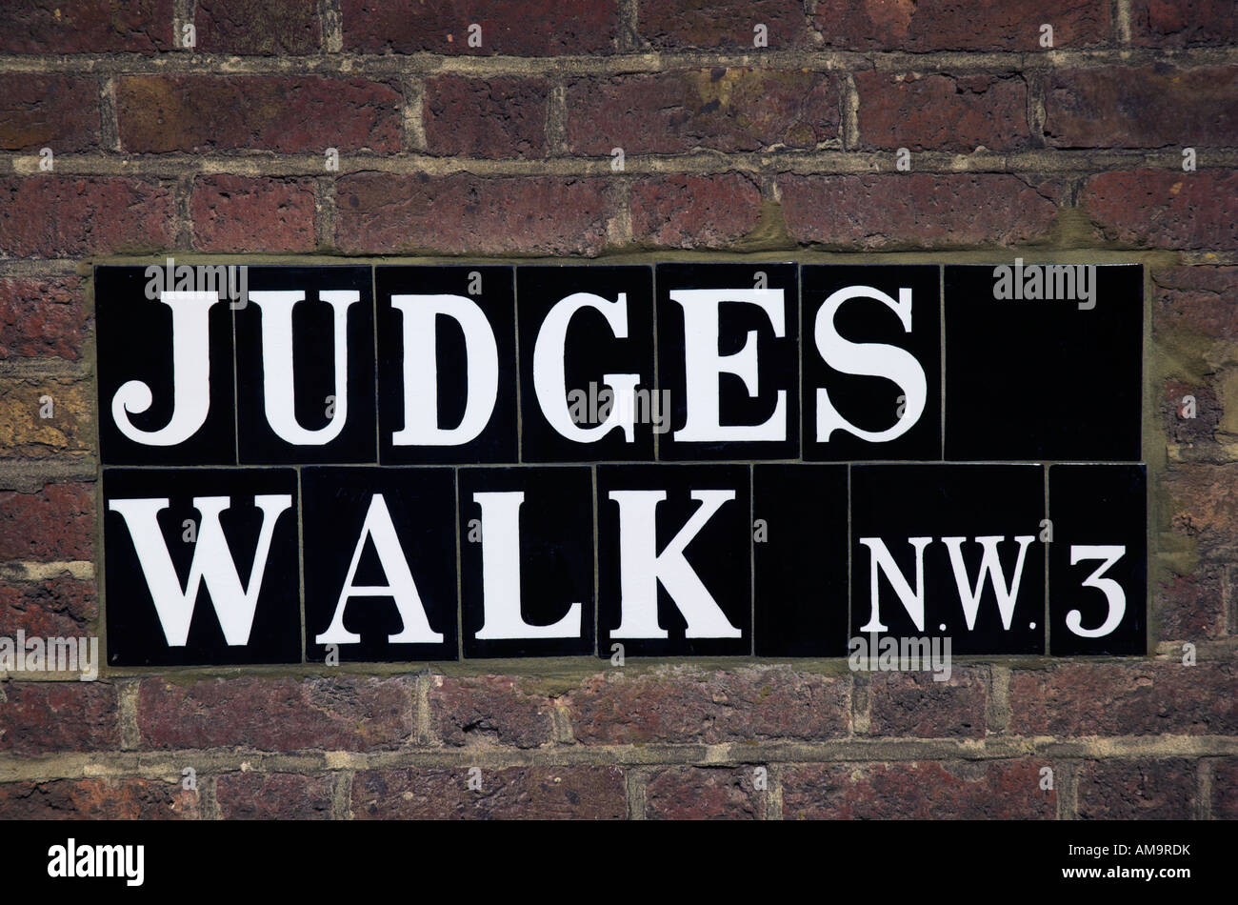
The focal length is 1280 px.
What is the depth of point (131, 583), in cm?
99.1
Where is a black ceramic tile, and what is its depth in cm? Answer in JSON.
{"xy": [156, 372], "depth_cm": 98.4}
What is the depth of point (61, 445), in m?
0.988
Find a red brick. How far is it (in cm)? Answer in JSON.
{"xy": [258, 112], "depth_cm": 97.9}
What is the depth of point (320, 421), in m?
0.989
